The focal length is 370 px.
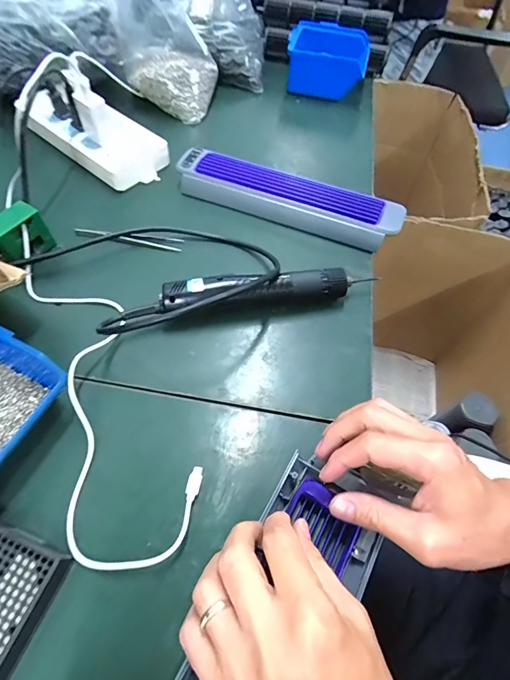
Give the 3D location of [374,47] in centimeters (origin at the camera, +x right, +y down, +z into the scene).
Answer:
(21.2, -52.0, 66.5)

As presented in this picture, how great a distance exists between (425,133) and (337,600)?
4.590 feet

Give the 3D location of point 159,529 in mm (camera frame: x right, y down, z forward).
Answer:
(-76, 151, 298)

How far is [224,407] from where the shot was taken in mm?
356

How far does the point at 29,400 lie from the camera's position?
340 millimetres

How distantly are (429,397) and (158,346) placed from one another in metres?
1.06

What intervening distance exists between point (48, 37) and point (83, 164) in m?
0.18

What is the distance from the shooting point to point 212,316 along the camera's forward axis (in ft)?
1.30

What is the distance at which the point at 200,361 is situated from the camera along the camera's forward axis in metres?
0.39

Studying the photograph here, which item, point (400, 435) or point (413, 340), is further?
point (413, 340)

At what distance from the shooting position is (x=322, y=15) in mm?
658

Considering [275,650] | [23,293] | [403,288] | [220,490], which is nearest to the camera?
[275,650]

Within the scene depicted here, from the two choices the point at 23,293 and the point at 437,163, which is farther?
the point at 437,163

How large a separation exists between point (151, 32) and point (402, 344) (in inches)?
39.83

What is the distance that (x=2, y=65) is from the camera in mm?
547

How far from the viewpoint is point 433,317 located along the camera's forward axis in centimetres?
105.9

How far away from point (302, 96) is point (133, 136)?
32.4 centimetres

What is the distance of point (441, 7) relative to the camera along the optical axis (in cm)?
98.8

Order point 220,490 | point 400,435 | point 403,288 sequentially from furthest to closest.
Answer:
point 403,288 > point 220,490 > point 400,435

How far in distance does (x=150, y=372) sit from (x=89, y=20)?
0.52 metres

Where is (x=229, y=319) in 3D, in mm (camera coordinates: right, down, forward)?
(-27, -21, 399)

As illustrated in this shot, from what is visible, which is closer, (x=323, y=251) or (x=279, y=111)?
(x=323, y=251)

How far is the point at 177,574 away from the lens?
28.6 centimetres
